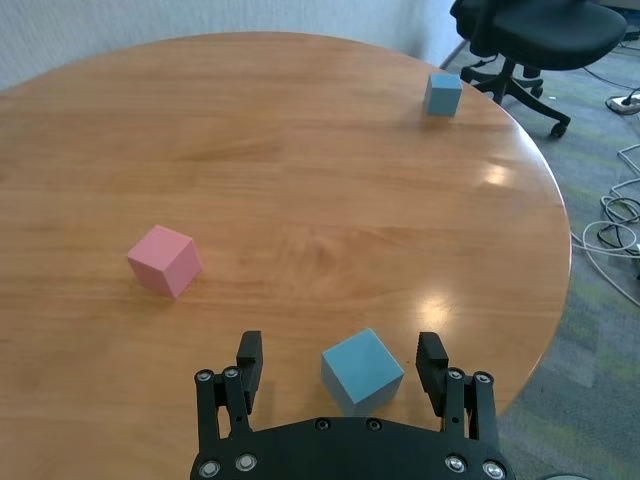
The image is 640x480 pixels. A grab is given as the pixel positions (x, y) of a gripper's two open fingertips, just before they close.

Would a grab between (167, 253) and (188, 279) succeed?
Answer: No

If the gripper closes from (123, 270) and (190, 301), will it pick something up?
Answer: Yes

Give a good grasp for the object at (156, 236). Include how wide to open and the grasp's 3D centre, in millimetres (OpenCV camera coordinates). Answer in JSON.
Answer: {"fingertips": [[137, 310], [209, 240]], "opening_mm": 68, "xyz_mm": [-93, 19, 261]}

